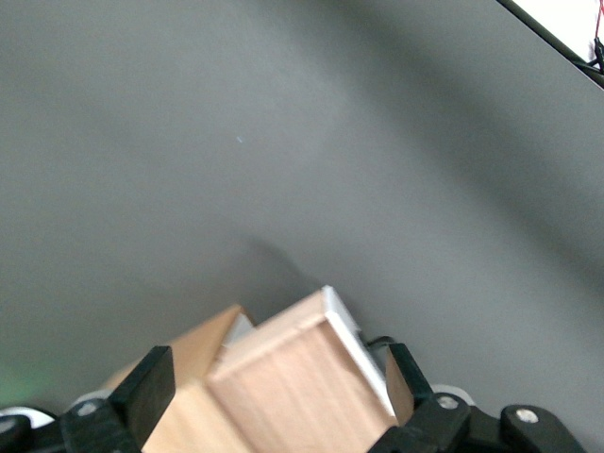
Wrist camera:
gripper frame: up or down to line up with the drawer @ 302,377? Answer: down
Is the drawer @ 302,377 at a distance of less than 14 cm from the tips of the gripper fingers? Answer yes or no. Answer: no
